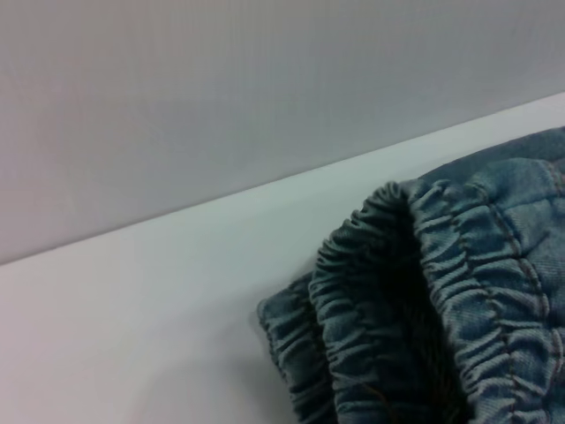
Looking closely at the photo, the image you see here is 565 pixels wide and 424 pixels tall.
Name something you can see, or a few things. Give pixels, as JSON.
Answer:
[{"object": "gathered waist", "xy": [441, 292]}]

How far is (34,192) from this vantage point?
25.6cm

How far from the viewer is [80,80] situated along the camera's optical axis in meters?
0.224

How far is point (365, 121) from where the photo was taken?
1.012 ft

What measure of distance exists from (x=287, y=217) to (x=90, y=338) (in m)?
0.119

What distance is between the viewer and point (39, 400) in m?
0.233

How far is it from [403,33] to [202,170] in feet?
0.407

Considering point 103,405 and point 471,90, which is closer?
point 103,405

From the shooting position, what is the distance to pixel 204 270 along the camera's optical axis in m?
0.279

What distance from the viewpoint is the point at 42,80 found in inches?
8.59

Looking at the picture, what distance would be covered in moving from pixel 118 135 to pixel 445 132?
203 mm

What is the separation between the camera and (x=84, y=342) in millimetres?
251

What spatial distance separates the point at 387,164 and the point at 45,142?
19.1 cm

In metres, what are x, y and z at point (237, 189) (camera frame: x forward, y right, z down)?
(0.309, -0.023, -0.014)

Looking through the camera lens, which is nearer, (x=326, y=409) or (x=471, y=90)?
(x=326, y=409)

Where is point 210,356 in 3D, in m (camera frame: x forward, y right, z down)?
(0.249, -0.031, 0.066)

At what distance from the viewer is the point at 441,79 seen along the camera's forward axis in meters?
0.308
